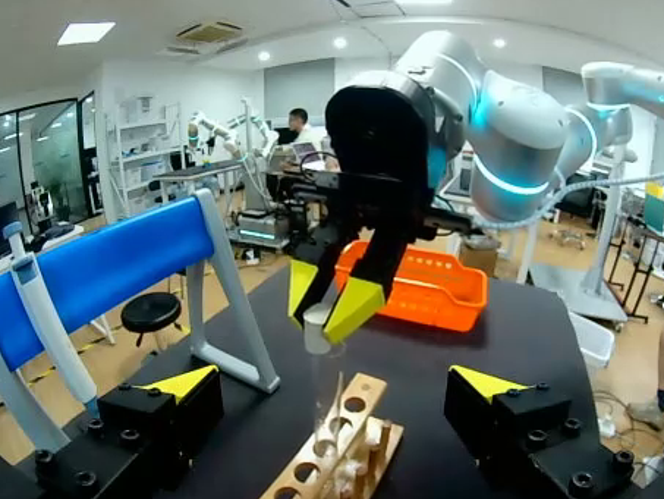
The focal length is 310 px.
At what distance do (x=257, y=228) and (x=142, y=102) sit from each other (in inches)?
116.77

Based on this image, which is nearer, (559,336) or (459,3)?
(559,336)

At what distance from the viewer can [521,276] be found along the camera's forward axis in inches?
67.16

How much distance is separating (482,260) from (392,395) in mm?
2069

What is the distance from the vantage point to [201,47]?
371.9cm

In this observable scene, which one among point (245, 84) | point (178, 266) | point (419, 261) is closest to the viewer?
point (178, 266)

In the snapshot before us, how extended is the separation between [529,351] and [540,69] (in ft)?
17.668

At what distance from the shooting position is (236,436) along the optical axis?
0.322 m

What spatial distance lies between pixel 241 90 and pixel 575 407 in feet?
21.698

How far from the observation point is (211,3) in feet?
7.572

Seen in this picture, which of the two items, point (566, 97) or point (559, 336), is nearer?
point (559, 336)

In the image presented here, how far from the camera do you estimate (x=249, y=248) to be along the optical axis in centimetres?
278.5

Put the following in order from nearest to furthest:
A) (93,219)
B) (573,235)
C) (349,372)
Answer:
(349,372), (573,235), (93,219)

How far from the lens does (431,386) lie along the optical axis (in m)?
0.401

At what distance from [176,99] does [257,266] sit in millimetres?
3714

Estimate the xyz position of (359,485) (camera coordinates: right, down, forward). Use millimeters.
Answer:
(27, 225, 235)

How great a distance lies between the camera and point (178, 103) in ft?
13.691

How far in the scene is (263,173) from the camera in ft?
9.707

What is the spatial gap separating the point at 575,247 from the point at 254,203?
378.6cm

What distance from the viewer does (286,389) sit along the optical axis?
0.403 meters

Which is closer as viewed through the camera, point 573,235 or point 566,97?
point 573,235

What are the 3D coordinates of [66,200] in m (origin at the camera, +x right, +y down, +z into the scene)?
(-4.694, -0.905, 3.974)

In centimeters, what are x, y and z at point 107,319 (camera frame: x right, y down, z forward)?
(-160.1, 48.8, 176.2)
